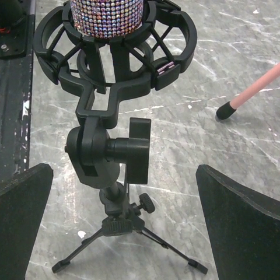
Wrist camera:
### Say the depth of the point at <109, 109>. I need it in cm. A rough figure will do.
approx. 12 cm

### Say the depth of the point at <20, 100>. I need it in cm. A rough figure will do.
approx. 42 cm

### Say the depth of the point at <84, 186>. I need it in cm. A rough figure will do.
approx. 35 cm

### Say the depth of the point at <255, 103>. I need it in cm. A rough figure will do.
approx. 40 cm

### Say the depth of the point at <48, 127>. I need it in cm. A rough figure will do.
approx. 40 cm

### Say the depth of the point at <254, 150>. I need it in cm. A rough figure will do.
approx. 37 cm

